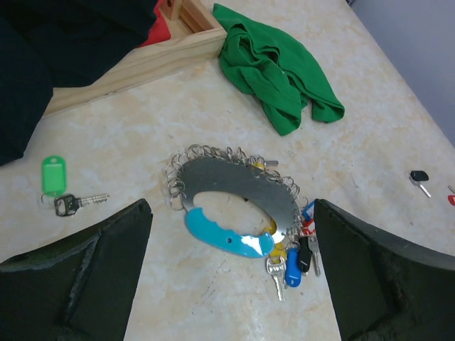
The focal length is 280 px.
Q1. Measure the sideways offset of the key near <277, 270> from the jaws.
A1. right 5.6cm

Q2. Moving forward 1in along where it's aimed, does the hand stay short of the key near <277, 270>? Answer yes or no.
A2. yes

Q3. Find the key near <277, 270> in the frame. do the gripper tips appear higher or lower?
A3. higher

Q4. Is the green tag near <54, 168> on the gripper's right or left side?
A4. left

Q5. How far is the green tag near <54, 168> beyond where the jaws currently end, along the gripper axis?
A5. 11.1cm

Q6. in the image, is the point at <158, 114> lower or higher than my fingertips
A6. higher

